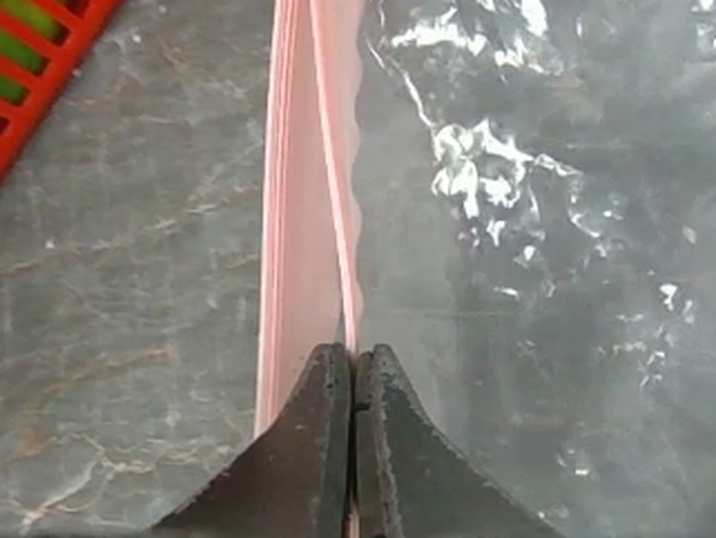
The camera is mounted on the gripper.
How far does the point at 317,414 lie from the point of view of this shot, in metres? 0.111 metres
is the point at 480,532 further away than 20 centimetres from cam no
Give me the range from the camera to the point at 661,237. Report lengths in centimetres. 27.9 centimetres
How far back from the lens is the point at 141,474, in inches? 13.1 inches
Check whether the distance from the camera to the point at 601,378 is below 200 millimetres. no
